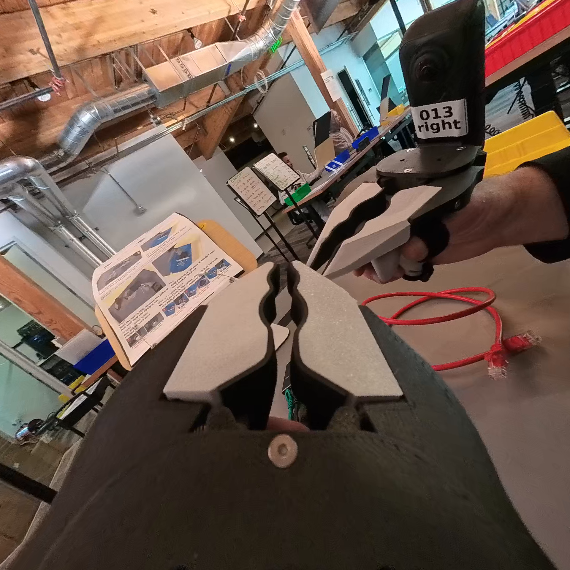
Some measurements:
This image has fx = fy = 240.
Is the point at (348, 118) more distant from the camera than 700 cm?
No

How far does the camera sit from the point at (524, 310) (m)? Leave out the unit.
0.267

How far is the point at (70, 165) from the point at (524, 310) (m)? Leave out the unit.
4.949

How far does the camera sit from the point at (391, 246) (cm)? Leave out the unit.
15.6

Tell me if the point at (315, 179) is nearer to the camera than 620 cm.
Yes

